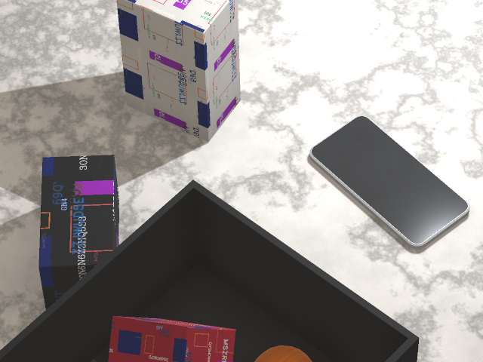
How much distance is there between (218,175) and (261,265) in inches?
7.15

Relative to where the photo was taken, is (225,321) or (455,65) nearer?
(225,321)

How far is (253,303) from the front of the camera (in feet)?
6.210

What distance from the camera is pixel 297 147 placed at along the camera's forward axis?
6.594ft

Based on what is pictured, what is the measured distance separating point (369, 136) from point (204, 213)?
0.779ft

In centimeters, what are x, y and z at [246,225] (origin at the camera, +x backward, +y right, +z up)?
(-180.4, 0.4, -3.9)

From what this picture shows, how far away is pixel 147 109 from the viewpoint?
2.031 m

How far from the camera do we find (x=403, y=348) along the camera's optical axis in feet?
5.646

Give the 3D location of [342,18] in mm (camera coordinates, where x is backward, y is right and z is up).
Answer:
(-2114, 105, 169)

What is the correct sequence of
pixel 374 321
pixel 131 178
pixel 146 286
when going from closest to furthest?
pixel 374 321
pixel 146 286
pixel 131 178

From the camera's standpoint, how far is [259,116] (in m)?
2.035

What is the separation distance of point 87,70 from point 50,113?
0.217 feet

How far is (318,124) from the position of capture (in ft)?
6.651

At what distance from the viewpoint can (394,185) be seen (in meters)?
1.968

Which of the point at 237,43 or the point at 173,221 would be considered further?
the point at 237,43

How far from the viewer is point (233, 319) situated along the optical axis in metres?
1.882

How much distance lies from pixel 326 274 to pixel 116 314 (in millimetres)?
206
